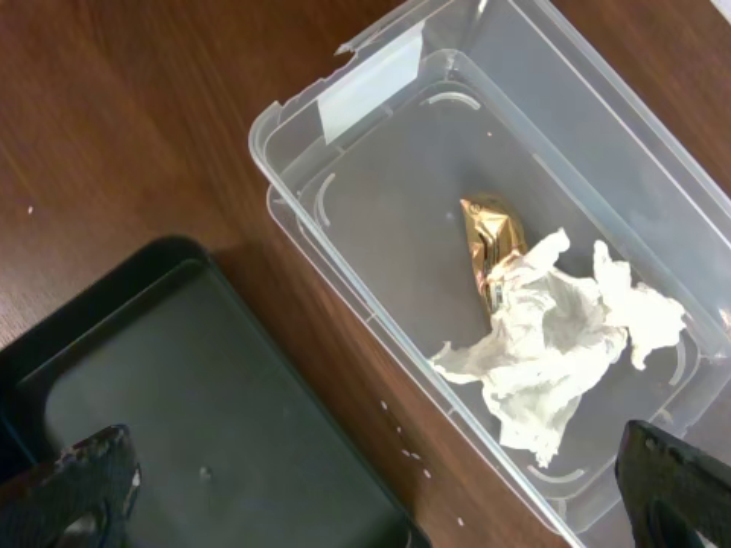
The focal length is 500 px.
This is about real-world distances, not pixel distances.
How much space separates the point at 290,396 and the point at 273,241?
4.31 inches

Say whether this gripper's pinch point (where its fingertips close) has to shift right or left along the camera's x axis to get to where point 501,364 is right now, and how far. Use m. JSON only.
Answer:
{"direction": "right", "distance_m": 0.077}

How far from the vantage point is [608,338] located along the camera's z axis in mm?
317

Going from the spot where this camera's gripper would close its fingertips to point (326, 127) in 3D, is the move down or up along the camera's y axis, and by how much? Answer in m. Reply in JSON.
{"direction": "up", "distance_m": 0.128}

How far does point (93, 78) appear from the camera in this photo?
370 millimetres

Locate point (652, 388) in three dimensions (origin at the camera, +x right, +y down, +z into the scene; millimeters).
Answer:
(207, 83, 347)

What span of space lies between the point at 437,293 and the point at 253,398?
0.483ft

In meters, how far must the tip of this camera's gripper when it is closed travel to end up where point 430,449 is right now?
0.265

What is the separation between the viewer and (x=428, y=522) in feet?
1.097

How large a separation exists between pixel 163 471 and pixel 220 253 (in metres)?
0.151

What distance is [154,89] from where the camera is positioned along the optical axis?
0.370 m

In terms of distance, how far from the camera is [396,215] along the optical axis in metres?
0.361

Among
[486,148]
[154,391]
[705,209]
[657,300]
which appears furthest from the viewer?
[486,148]

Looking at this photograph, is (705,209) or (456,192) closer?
(705,209)

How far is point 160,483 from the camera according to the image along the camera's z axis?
331 mm

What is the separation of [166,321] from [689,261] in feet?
1.175

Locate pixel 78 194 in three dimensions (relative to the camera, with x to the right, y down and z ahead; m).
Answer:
(-0.204, -0.057, 0.358)

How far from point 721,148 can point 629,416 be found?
0.739 feet

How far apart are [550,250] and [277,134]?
179 mm

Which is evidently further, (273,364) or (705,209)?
(273,364)

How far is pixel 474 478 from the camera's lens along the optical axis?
339 millimetres

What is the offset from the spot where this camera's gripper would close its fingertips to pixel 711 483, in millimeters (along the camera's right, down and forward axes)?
(47, -4, -27)

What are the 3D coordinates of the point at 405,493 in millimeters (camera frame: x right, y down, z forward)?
(28, 151, 336)

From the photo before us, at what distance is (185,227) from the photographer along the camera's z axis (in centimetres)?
35.6

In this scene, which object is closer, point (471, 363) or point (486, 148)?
point (471, 363)

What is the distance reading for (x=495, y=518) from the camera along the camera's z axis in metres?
0.336

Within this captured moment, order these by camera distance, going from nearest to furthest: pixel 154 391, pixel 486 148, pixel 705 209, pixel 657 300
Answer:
pixel 705 209 < pixel 657 300 < pixel 154 391 < pixel 486 148
